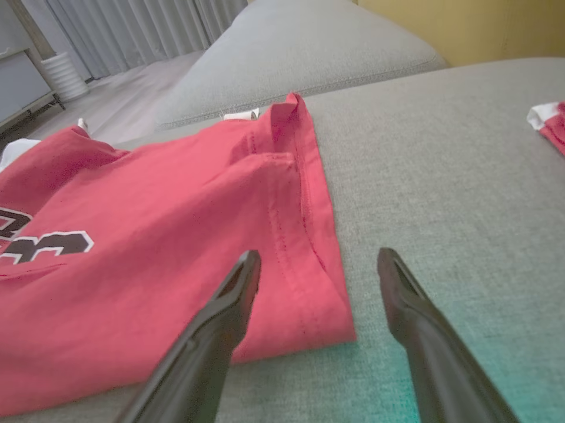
Of the yellow wall seen at 526,24 and the surface at 192,288, which sits deeper in the scene? Tell me briefly. -> The more distant is the yellow wall seen at 526,24.
How much further away from here is the surface at 325,68 than the surface at 302,135, in inches? Tell me briefly. -> Looks like 10.9 inches.
Say which is more distant from the camera: the surface at 513,52 or the surface at 54,280. Tell me briefly. -> Probably the surface at 513,52.
The surface at 477,136 or the surface at 160,20: which one is nearer the camera? Tell me briefly. -> I'd say the surface at 477,136.
What's the length of the vector from the yellow wall seen at 526,24 to the surface at 325,68, in inches? Tell me briefly. -> Somewhere around 11.5 inches.
